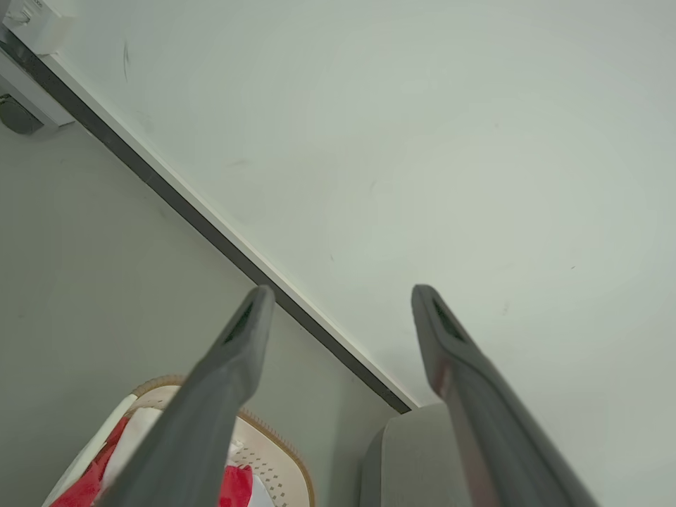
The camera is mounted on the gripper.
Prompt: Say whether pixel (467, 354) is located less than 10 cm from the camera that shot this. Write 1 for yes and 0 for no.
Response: 1

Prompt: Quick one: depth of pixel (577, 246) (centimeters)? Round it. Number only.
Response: 70

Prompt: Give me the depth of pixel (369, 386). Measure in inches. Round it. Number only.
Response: 38

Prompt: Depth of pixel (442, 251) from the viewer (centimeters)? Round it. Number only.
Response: 74

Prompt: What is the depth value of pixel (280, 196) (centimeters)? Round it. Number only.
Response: 72

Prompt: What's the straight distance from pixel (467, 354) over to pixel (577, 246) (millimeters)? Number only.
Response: 777

